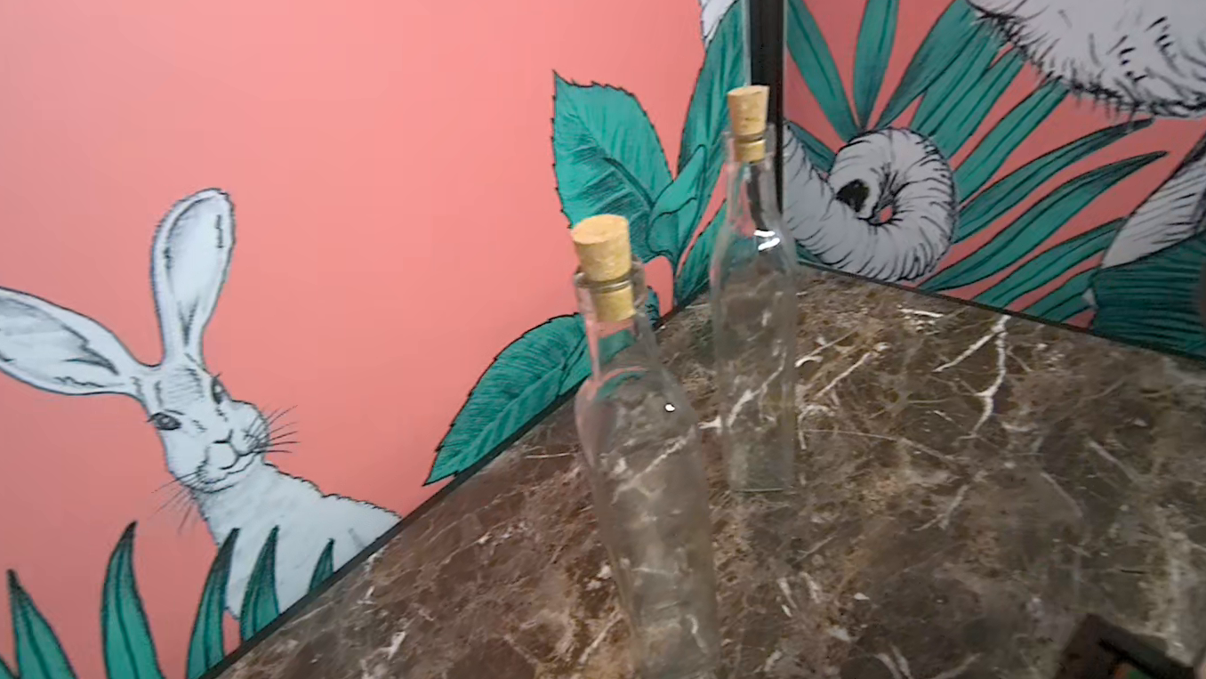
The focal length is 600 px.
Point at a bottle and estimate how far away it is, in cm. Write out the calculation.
Pixel: (639, 438)
Opposite edges: (583, 461), (698, 439)
Size in the image = √((698 - 583)² + (461 - 439)²) = 117 px
Physical size ≈ 5.3 cm
Distance = focal length × physical size / size in the image = 600 × 5.3 / 117 = 27.2 cm
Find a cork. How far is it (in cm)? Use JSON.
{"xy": [746, 101], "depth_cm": 32.8}
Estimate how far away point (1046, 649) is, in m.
0.350
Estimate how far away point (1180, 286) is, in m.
0.551
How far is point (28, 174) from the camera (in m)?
0.324
